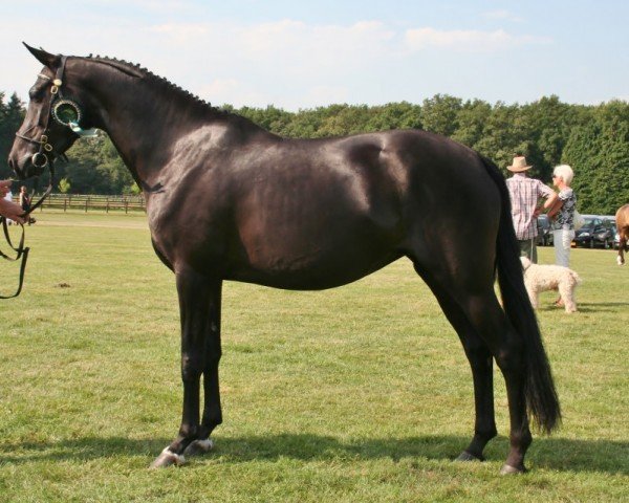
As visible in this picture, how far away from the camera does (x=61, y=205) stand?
68.3 meters

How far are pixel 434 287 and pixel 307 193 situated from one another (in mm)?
1160

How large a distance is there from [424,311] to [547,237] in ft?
101

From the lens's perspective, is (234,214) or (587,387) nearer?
(234,214)

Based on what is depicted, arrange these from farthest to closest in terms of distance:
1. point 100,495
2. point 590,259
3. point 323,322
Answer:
point 590,259 > point 323,322 > point 100,495

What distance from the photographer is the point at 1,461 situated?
4879 mm

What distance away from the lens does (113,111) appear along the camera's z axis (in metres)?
5.13

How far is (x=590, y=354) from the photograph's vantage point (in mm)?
8758

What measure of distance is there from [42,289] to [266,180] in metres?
10.4

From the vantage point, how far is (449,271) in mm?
4598

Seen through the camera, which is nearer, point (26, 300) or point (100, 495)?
point (100, 495)

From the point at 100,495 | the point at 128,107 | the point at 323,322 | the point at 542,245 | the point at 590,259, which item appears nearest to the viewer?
the point at 100,495

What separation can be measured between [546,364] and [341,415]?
76.8 inches

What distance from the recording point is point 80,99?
16.6 feet

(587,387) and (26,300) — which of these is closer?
(587,387)

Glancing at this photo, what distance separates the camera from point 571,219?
12867mm

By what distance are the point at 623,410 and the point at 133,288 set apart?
10455mm

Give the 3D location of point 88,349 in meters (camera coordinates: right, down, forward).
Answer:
(-2.75, 1.19, 8.59)

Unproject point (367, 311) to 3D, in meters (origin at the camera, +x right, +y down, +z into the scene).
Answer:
(0.90, 1.02, 11.98)

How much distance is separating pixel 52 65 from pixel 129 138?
73 cm

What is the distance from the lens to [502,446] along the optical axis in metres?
5.34

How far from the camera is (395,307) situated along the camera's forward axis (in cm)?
1258

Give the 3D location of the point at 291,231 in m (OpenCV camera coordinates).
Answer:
(-0.15, -0.14, 4.68)
